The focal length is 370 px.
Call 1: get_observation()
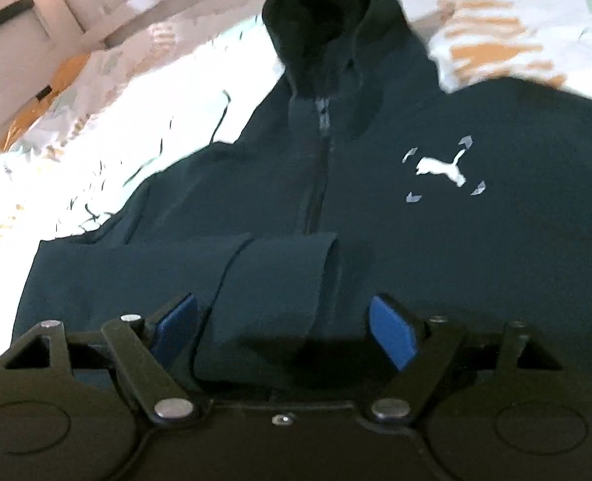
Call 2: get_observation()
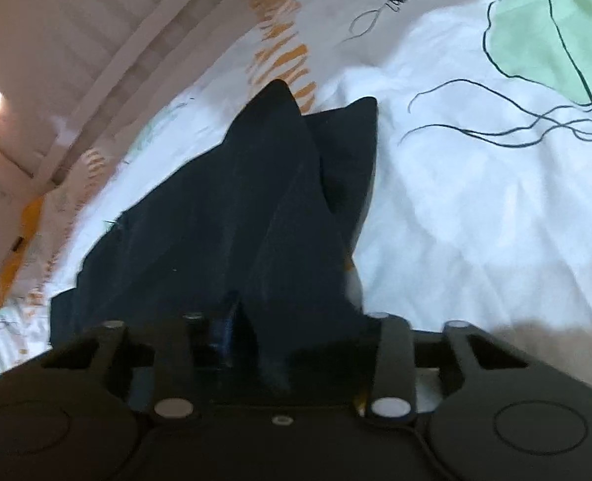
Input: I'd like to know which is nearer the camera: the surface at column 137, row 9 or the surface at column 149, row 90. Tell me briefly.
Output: Looks like the surface at column 137, row 9.
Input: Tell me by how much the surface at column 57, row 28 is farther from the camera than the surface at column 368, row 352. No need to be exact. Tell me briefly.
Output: About 0.81 meters further away.
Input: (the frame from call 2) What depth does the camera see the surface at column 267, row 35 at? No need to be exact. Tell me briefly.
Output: Somewhere near 0.53 meters.
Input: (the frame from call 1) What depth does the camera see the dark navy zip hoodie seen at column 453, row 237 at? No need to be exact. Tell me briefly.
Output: 0.17 meters, roughly.
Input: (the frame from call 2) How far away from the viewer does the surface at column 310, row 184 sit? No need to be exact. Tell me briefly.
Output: Roughly 0.17 meters from the viewpoint.
